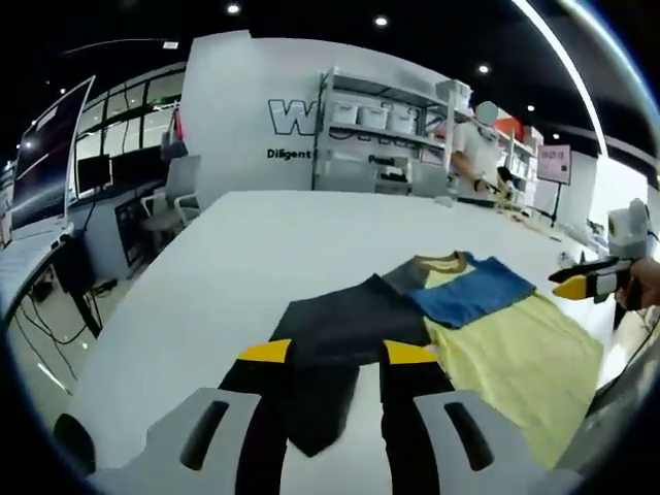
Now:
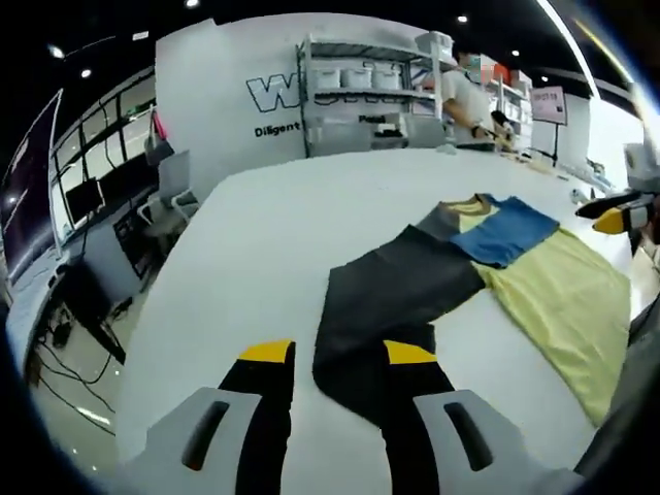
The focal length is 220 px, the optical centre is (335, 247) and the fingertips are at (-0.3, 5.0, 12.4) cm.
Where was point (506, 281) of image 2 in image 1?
[453, 341]
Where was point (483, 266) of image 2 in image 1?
[434, 323]
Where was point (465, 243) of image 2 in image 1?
[424, 300]
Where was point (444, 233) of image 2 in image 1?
[407, 287]
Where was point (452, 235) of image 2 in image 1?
[414, 290]
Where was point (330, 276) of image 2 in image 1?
[288, 307]
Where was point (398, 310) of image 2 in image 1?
[342, 349]
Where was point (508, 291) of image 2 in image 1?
[451, 351]
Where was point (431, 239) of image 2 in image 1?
[392, 291]
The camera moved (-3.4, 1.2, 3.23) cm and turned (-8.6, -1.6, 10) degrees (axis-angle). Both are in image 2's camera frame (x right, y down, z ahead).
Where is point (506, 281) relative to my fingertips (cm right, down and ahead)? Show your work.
Same point in image 1: (453, 341)
Lens distortion: too large to triangulate
Depth ≈ 19.6 cm
Right of the camera ≈ 20.1 cm
Down from the camera ≈ 4.0 cm
From the fingertips = (right, down, depth) − fingertips = (20.1, 4.0, 19.6) − (-0.3, 5.0, 12.4) = (20.4, -1.0, 7.2) cm
Is that point where the fingertips would close? no
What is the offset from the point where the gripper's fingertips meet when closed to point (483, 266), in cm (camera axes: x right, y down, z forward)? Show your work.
Same point in image 1: (434, 323)
Lens distortion: too large to triangulate
Depth ≈ 22.4 cm
Right of the camera ≈ 18.2 cm
Down from the camera ≈ 2.4 cm
From the fingertips = (right, down, depth) − fingertips = (18.2, 2.4, 22.4) − (-0.3, 5.0, 12.4) = (18.5, -2.6, 10.0) cm
Is that point where the fingertips would close? no
